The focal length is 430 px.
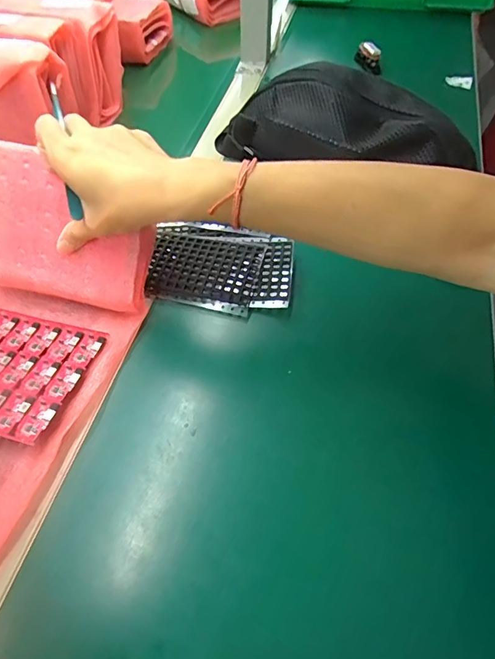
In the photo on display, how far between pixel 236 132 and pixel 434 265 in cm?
31.8

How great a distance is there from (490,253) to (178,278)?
246 mm

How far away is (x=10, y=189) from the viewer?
0.360 m

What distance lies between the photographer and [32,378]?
1.079 feet

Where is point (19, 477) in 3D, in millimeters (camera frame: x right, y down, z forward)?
(-165, 107, 293)

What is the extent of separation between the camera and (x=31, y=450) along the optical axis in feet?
0.995

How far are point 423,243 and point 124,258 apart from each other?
0.226 metres

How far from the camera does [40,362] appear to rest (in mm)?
339

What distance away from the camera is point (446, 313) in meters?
0.397

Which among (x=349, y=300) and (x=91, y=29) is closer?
(x=349, y=300)

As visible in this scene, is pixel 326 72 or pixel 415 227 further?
pixel 326 72

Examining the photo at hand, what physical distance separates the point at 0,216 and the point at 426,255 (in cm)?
34.6

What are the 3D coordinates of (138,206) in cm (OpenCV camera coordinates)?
(-7.4, -8.2, 28.6)

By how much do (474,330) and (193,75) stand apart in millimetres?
744

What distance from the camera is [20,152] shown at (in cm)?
35.2

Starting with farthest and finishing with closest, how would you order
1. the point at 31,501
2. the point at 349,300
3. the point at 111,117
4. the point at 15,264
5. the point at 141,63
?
the point at 141,63 → the point at 111,117 → the point at 349,300 → the point at 15,264 → the point at 31,501

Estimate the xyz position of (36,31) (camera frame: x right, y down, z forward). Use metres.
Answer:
(-0.236, -0.331, 0.472)

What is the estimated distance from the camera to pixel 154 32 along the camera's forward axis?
2.235 ft

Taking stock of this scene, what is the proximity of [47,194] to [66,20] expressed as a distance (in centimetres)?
27.0

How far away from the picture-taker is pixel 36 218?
0.363 meters

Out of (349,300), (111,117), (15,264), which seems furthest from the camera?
(111,117)

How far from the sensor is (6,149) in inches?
13.85

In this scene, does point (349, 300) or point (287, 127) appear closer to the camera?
point (349, 300)
